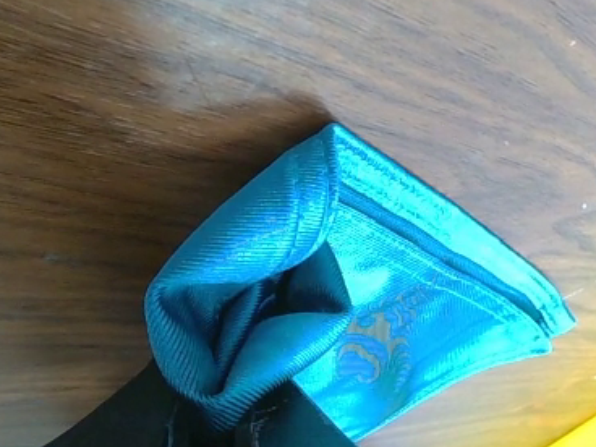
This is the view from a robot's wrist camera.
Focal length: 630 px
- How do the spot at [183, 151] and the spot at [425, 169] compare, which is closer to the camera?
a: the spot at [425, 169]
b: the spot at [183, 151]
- b
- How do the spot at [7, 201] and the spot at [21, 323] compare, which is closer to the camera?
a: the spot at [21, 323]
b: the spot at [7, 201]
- b
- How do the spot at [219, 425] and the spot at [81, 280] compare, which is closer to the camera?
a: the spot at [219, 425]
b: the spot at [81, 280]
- a
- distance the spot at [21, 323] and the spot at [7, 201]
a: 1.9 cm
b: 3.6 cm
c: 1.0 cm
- b
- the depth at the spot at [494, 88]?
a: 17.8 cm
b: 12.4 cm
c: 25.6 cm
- b
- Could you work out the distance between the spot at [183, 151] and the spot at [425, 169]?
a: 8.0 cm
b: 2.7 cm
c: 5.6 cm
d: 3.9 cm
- c
